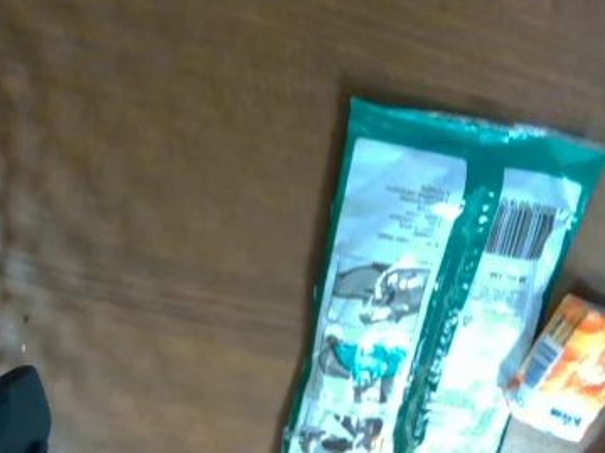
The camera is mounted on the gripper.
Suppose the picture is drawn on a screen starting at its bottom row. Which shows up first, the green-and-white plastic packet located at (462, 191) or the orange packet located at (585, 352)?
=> the orange packet
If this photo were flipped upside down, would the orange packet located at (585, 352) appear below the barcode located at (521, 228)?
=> no
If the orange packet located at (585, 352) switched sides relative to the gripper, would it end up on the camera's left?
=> yes
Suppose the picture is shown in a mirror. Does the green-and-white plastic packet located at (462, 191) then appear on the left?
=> yes
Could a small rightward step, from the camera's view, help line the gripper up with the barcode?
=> yes
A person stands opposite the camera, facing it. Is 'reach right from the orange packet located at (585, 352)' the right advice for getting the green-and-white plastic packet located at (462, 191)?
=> yes
